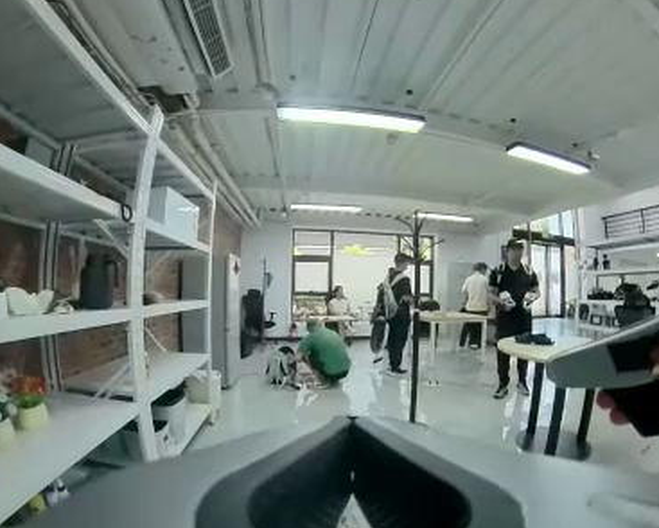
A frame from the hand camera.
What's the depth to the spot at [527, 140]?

Estimated at 250.1cm.

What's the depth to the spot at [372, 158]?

Estimated at 338.7cm.

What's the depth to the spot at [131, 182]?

Estimated at 163.8cm.

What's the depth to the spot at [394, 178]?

Estimated at 395.1cm.

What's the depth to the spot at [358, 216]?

Estimated at 518.2cm.

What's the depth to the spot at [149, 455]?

Estimated at 94.3cm.

